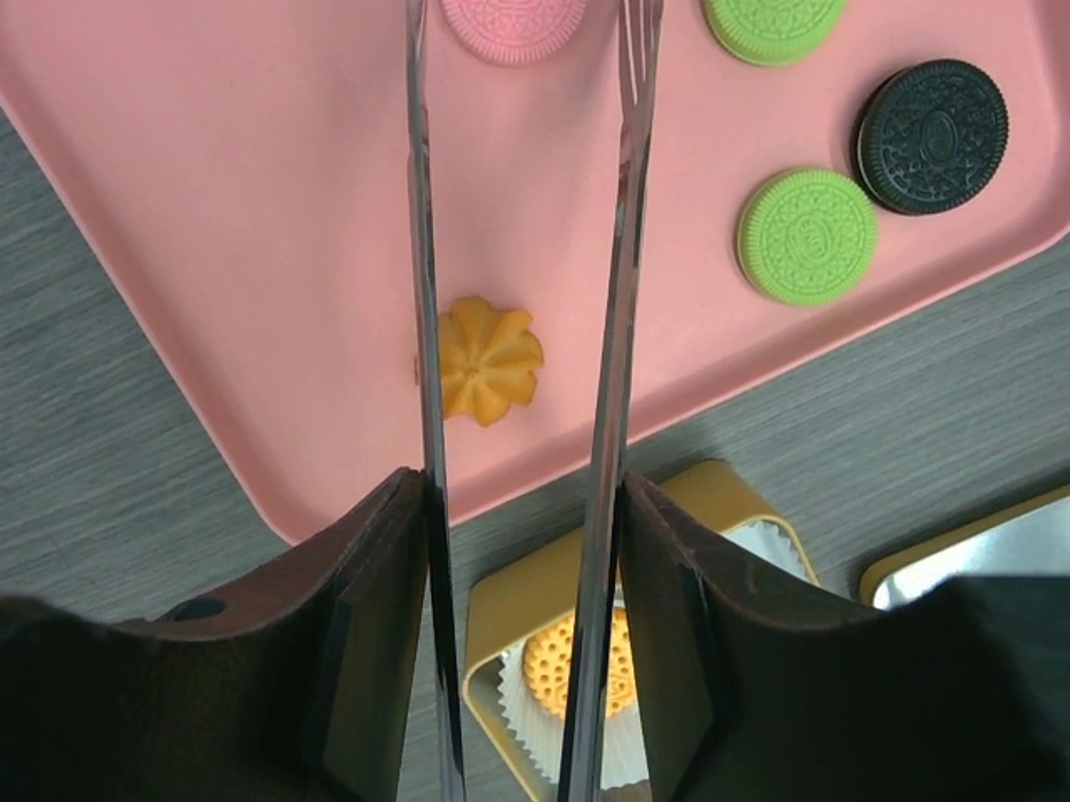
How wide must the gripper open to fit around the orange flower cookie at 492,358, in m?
Somewhere near 0.033 m.
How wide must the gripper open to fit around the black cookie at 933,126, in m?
Somewhere near 0.047 m.
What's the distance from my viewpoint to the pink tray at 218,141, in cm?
The pink tray at 218,141 sits about 20.3 cm away.
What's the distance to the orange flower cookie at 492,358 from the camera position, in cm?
About 21.3 cm from the camera.
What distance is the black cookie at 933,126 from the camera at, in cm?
It's 20.2 cm away.
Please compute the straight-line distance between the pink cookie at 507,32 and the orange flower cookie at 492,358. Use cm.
9.9 cm
